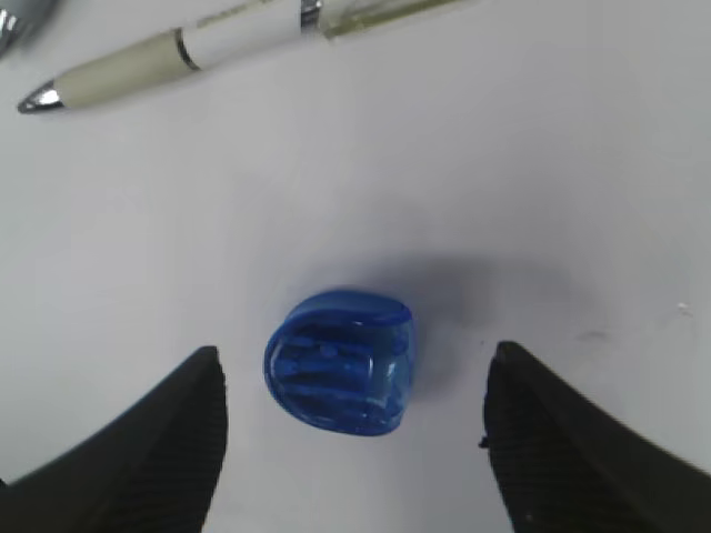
left-right and up-down from the gripper axis to the blue pencil sharpener - left by 0.2 centimeters / down by 1.7 centimeters
claw tip to the beige pen distance - 9.2 centimeters
